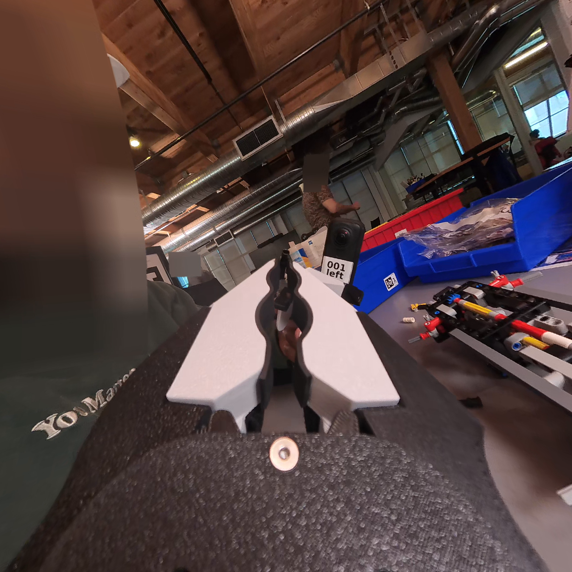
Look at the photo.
Input: I'd like the distance from the camera to pixel (190, 543). [inches] Tell me briefly.
Output: From the lens, pixel (190, 543) is about 1.5 inches away.
Input: please estimate depth for pixel (214, 44)
[inches] Tell me briefly.
Output: Measured from the camera, pixel (214, 44) is 103.8 inches away.
Input: Distance of pixel (276, 146) relative to pixel (198, 327) in inches? Tell me briefly.
Output: The distance from pixel (198, 327) to pixel (276, 146) is 162.2 inches.
Input: What depth would a depth sensor at the camera report for pixel (439, 242) in inches? Tell me briefly.
Output: From the viewpoint of this photo, pixel (439, 242) is 18.6 inches away.
Input: How far is pixel (214, 44) to pixel (301, 90) in inches? Tell me briefly.
Output: The direct distance between pixel (214, 44) and pixel (301, 90) works out to 63.8 inches.
Input: From the camera, how far is pixel (198, 327) in inches? Tell me briefly.
Output: Along the camera's viewing axis, pixel (198, 327) is 3.4 inches out.
Input: Tell me if pixel (301, 90) is nearer to the camera than 200 inches.
Output: Yes
